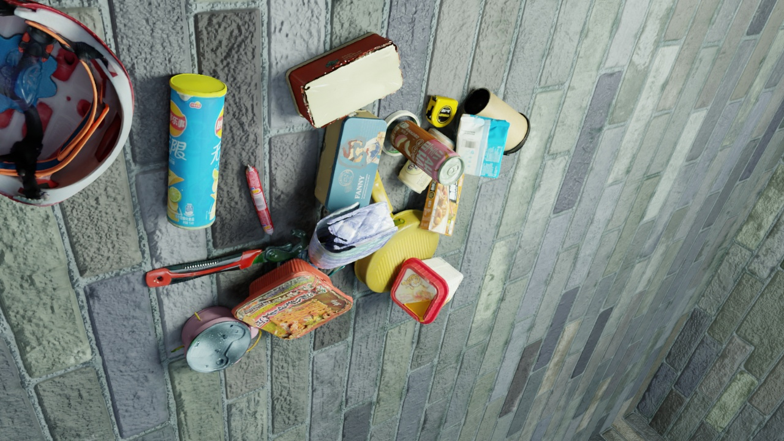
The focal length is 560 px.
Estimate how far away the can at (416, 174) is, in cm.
106.4
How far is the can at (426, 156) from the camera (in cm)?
96.3
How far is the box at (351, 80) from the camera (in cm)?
86.1
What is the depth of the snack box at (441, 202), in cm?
112.9
